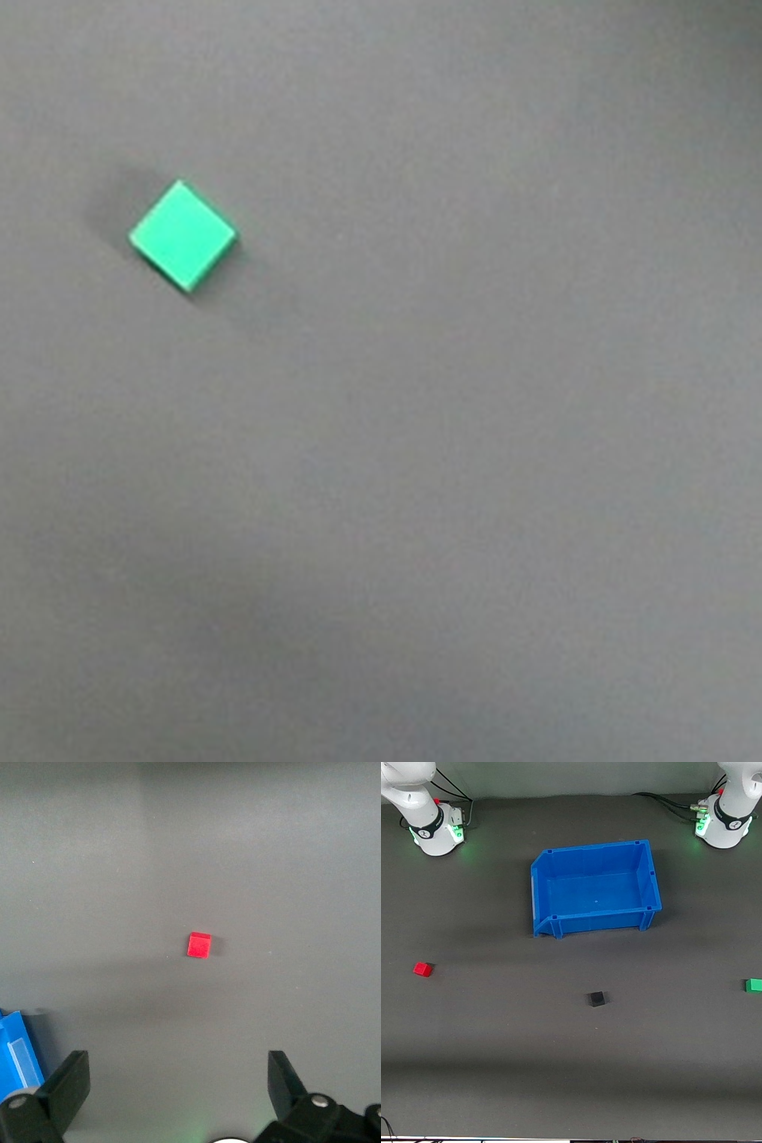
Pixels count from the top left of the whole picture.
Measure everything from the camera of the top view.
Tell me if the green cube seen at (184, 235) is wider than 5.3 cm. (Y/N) N
